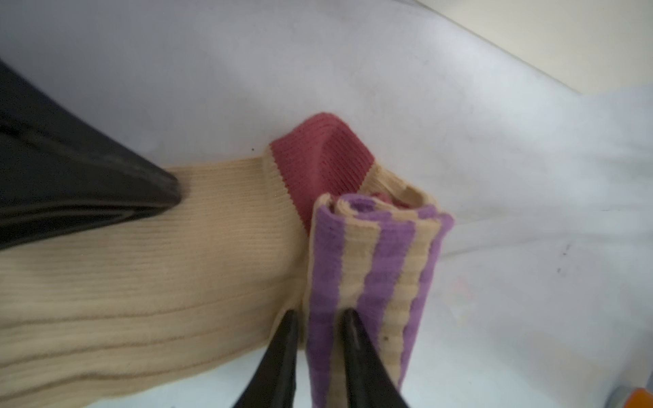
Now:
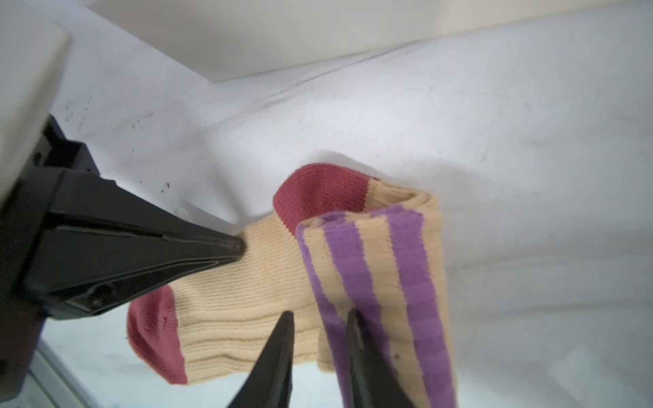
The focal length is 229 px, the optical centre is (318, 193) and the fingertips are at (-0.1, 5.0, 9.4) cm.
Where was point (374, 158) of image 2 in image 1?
[369, 112]
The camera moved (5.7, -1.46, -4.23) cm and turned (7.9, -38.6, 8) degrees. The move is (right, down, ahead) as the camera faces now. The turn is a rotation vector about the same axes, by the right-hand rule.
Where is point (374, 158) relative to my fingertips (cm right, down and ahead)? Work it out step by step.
In image 1: (369, 112)
Lens distortion: small
Without the rotation = (369, 112) rotated by (-7.9, 38.6, -8) degrees = (571, 93)
Disparity in x = 571 − 374 = 197 px
Pixels from centre = 571 − 318 = 253 px
Depth = (focal length × move right − pixels from centre × move ahead) / disparity = (229 × 5.7 − 253 × (-4.23)) / 197 = (1305.3 − (-1070.19)) / 197 = 2375.49 / 197 = 12.1 cm
Right of the camera ≈ 3.0 cm
Down from the camera ≈ -1.7 cm
From the fingertips = (right, down, depth) − fingertips = (3.0, -1.7, 12.1) − (-0.1, 5.0, 9.4) = (3.1, -6.7, 2.7) cm
Between the fingers? no
